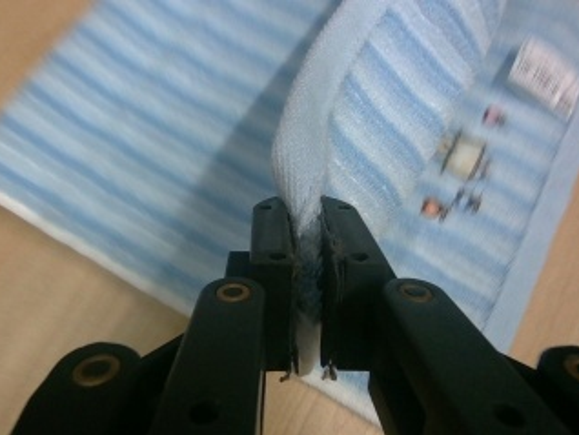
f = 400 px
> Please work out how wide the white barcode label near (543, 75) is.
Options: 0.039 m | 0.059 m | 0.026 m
0.039 m
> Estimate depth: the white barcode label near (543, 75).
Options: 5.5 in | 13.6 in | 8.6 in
8.6 in
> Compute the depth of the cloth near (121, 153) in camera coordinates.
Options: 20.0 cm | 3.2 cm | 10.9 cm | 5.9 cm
20.0 cm
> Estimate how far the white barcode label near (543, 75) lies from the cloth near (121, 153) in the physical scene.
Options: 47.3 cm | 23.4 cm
23.4 cm
